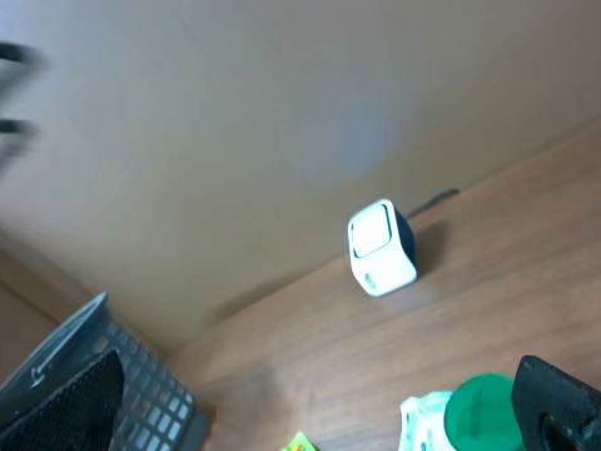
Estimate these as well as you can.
point 412,404 depth estimate (cm) = 40.7
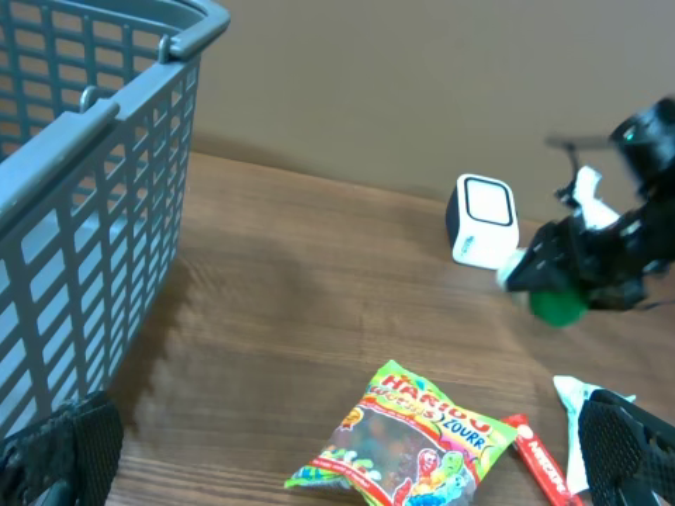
point 65,248 depth estimate (cm) = 22.3
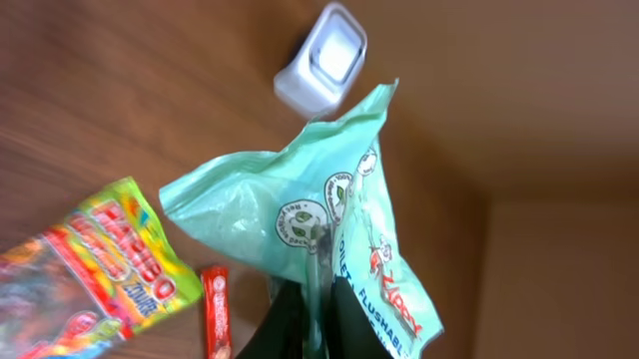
point 304,105 depth estimate (cm) = 48.1
